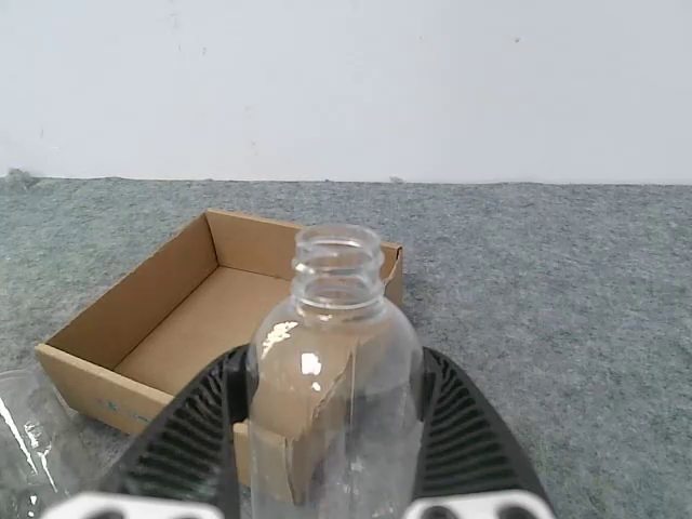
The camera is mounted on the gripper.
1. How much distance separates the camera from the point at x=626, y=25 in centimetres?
It's about 41.9 cm away.
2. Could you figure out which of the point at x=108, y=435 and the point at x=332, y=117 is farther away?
Probably the point at x=332, y=117.
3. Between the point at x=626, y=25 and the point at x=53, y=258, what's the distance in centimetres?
That's roughly 57.7 cm.
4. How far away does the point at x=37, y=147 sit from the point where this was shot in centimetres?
Roughly 61.3 cm from the viewpoint.
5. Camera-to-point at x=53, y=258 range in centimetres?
It's about 49.1 cm away.
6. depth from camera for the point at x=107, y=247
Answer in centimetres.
Its depth is about 49.9 cm.
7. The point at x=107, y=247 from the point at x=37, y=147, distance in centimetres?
Straight line: 22.6 cm.
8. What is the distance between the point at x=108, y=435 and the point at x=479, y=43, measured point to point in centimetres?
About 43.0 cm apart.
